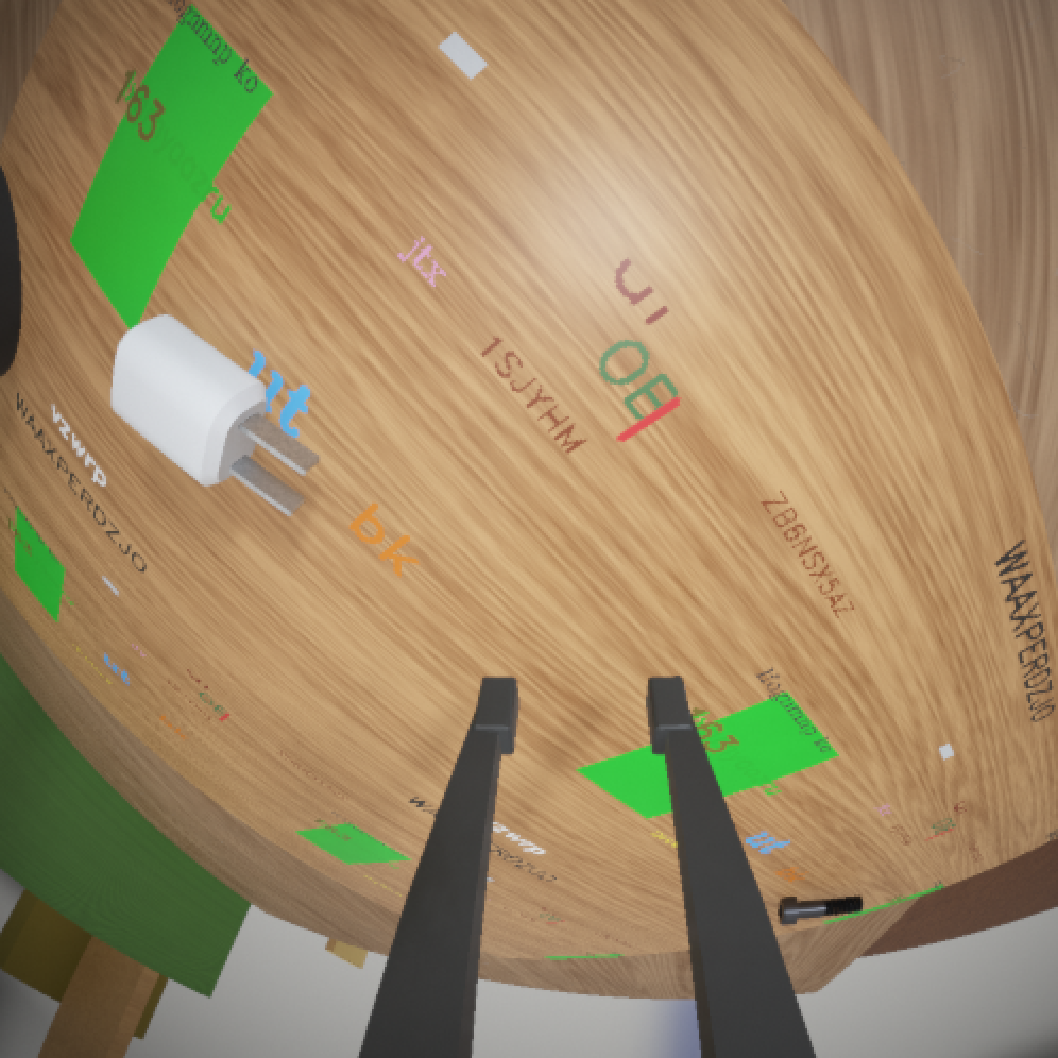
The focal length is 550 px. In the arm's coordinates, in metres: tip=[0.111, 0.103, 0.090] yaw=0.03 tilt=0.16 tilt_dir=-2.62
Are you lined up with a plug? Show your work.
Plug: at (202, 411)
Where the gripper would land: (594, 629)
Offset right in the image ≈ -0.077 m
Offset up in the image ≈ 0.061 m
Image right, in the arm's axes = (cos(yaw), sin(yaw)) = (cos(0.03), sin(0.03)) = (1.000, 0.030)
Image up, in the arm's axes = (-sin(yaw), cos(yaw)) = (-0.030, 1.000)
Move = offset right × image right + offset up × image up = -0.077 × (1.000, 0.030) + 0.061 × (-0.030, 1.000) = (-0.079, 0.059) m
Goal = tip + move = (0.111, 0.103) + (-0.079, 0.059) = (0.032, 0.162) m
Distance to move = √((-0.079)² + 0.059²) = 0.099 m
Lined up (within 0.02 m)? 0.099 ≥ 0.02, so no
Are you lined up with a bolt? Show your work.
Bolt: at (816, 908)
Where the gripper would land: (594, 629)
Offset right in the image ≈ 0.113 m
Offset up in the image ≈ -0.180 m
Image right, in the arm's axes = (cos(yaw), sin(yaw)) = (cos(0.03), sin(0.03)) = (1.000, 0.030)
Image up, in the arm's axes = (-sin(yaw), cos(yaw)) = (-0.030, 1.000)
Move = offset right × image right + offset up × image up = 0.113 × (1.000, 0.030) + (-0.180) × (-0.030, 1.000) = (0.118, -0.177) m
Goal = tip + move = (0.111, 0.103) + (0.118, -0.177) = (0.229, -0.074) m
Distance to move = √(0.118² + (-0.177)²) = 0.213 m
Lined up (within 0.02 m)? 0.213 ≥ 0.02, so no
